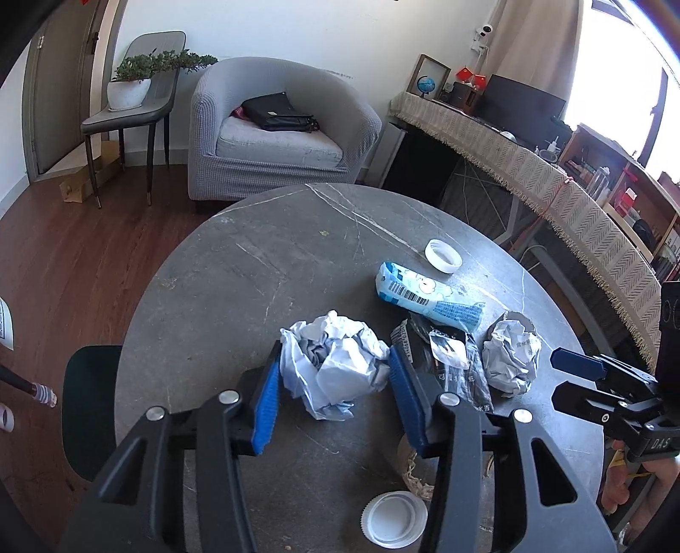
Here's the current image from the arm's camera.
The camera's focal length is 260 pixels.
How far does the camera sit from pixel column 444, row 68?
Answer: 1135 millimetres
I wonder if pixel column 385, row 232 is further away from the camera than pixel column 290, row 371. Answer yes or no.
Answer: yes
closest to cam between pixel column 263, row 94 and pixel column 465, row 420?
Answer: pixel column 465, row 420
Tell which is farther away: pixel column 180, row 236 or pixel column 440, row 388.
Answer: pixel column 180, row 236
